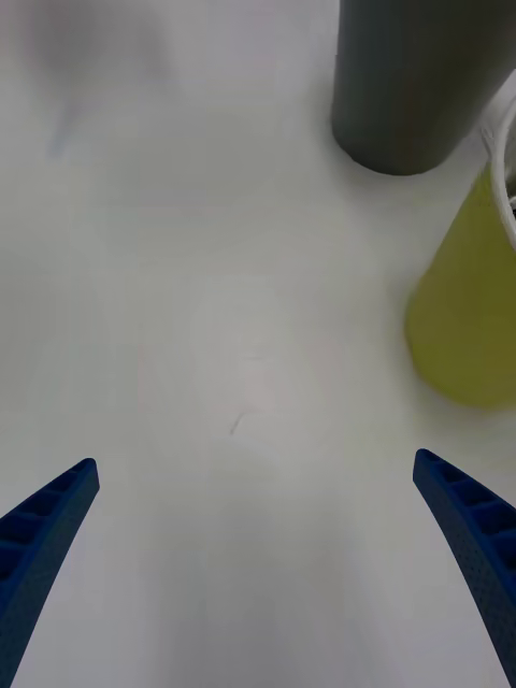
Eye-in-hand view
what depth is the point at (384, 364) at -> 42.2cm.
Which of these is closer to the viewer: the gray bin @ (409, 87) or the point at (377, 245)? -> The gray bin @ (409, 87).
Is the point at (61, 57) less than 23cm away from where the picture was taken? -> No.
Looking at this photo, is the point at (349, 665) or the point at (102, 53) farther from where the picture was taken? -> The point at (102, 53).
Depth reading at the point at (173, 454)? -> 39.1cm.
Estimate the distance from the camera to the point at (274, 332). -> 42.9cm.
